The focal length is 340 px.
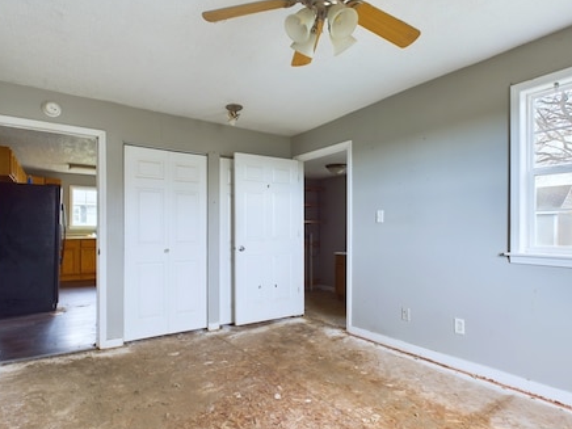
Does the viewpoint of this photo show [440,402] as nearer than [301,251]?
Yes

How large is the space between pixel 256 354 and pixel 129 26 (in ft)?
8.63

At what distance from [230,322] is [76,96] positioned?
2.77 meters

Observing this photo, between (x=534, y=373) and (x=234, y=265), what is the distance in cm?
280

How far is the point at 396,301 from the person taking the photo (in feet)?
10.4

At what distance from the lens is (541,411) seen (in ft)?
6.86

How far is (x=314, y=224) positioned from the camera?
21.9 feet

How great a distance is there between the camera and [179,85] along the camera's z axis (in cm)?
291

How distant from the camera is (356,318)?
3.59m

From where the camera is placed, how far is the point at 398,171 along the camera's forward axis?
3184 mm

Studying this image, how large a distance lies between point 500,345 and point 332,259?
3978 millimetres

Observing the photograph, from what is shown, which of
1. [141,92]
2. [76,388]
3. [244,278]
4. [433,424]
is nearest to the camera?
[433,424]

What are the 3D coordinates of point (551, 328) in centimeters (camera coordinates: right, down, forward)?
(169, 73, 223)

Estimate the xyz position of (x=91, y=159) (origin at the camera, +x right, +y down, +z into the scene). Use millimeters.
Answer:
(-3396, -957, 5900)

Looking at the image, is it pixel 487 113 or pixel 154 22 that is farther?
pixel 487 113

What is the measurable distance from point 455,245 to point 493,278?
35 centimetres

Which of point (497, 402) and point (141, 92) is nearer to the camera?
point (497, 402)

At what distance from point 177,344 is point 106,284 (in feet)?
2.87

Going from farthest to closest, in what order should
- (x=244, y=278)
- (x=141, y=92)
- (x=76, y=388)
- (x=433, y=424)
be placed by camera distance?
(x=244, y=278), (x=141, y=92), (x=76, y=388), (x=433, y=424)

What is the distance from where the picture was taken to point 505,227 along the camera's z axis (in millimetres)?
2451

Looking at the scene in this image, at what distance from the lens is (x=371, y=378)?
254 cm

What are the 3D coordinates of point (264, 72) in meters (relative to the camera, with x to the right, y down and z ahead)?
(-0.18, -1.12, 2.71)

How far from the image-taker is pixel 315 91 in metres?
3.08
